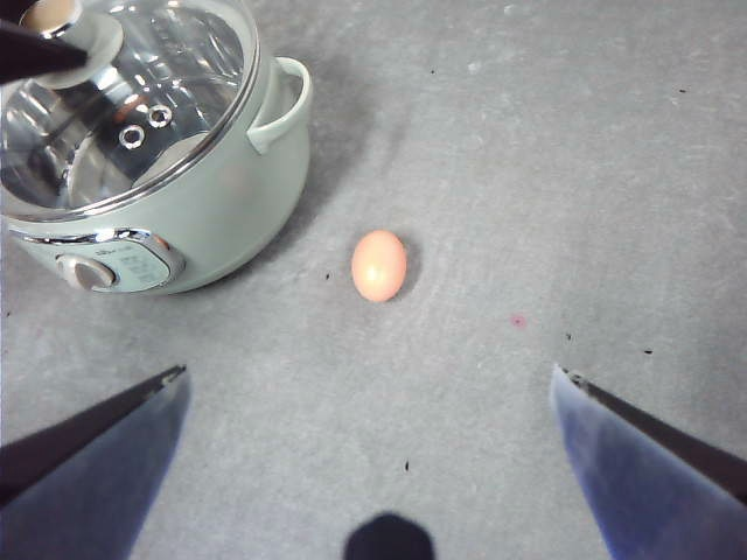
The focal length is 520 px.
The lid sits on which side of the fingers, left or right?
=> Left.
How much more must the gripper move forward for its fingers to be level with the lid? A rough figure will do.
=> 34 cm.
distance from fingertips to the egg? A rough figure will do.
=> 26 cm.
